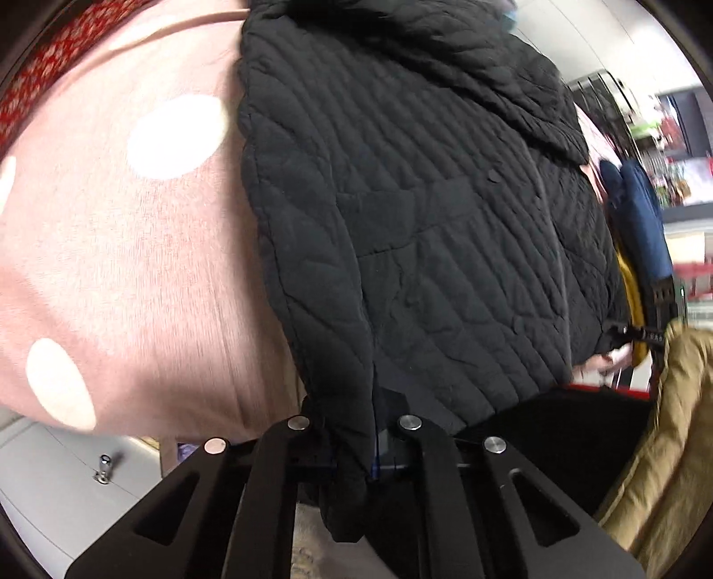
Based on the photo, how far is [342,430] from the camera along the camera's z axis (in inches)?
3.12

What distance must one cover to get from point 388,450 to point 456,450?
2.0 centimetres

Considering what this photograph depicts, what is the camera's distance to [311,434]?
80 mm

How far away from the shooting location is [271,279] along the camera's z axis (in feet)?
0.33

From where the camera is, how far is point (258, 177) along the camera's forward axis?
10.8cm

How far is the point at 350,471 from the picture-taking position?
0.07m

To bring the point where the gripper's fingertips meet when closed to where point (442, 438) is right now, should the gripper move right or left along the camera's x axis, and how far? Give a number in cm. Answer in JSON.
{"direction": "right", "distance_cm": 2.6}

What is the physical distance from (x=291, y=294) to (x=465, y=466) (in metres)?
0.08

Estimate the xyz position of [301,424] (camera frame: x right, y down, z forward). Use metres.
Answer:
(-0.017, 0.040, 0.081)

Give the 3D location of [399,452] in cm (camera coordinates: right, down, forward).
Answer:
(1.3, 4.6, 7.3)

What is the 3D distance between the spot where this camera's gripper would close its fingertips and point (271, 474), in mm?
77

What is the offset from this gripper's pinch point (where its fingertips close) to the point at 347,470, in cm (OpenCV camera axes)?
(-0.2, 1.7, -5.9)

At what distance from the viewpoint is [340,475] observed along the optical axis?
7.1cm

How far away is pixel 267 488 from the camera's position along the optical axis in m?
0.05

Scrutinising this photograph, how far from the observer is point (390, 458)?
7.1 centimetres

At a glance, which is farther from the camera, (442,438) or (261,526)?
(442,438)

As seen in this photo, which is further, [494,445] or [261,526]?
[494,445]

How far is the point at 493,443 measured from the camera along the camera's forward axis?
2.63 inches

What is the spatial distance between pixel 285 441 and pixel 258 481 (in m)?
0.02

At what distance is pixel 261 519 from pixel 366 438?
42mm

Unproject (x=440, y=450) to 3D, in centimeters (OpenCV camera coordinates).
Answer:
(2.4, 4.2, 6.7)
